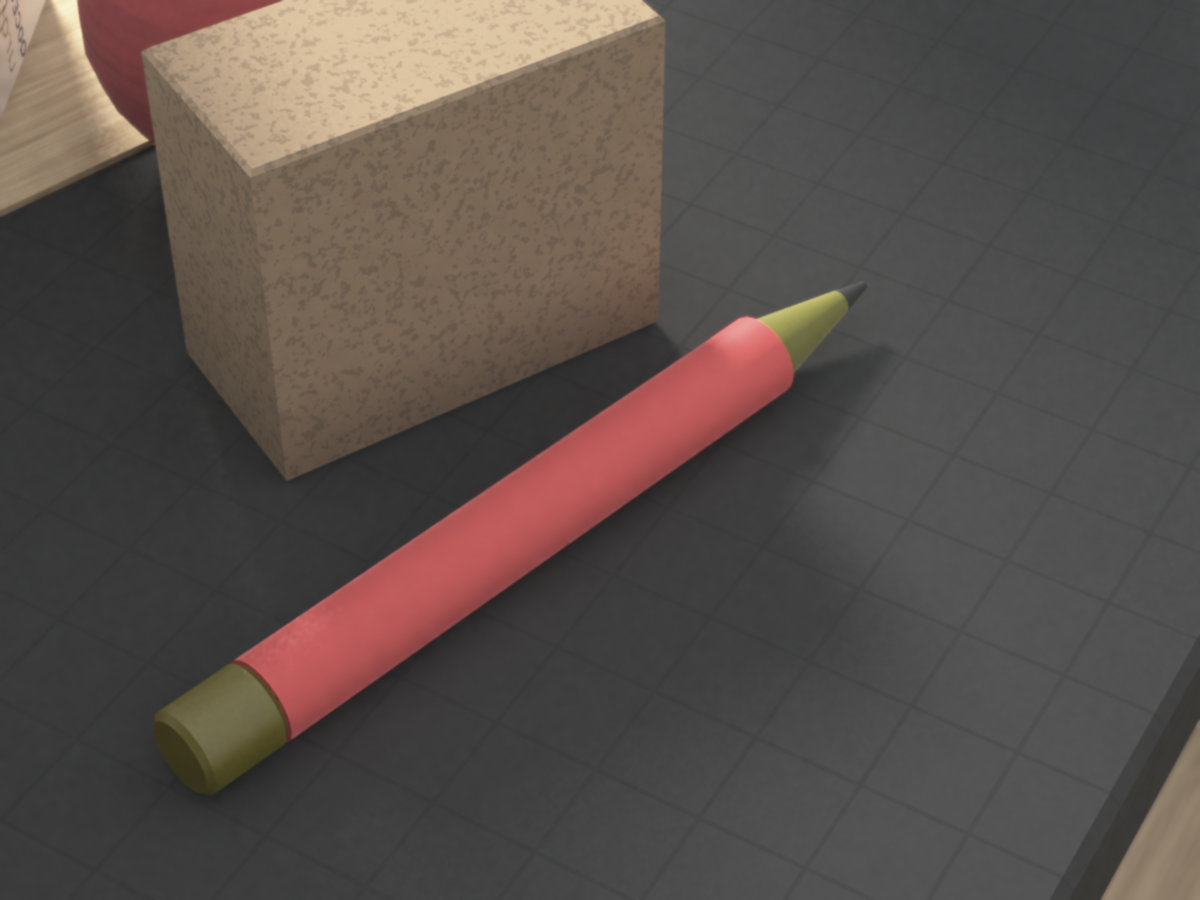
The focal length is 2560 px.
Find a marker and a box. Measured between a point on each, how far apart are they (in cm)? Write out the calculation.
Marker: at (484, 546), depth ≈ 38.2 cm
Box: at (405, 203), depth ≈ 38.5 cm
Gap across the image ≈ 5.3 cm
Depth gap = 38.5 - 38.2 = 0.3 cm
Total distance = sqrt(gap across the image^2 + depth gap^2) = sqrt(5.3^2 + 0.3^2) = 5.3 cm
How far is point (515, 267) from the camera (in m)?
0.407
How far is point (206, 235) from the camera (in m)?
0.394
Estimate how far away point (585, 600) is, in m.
0.391
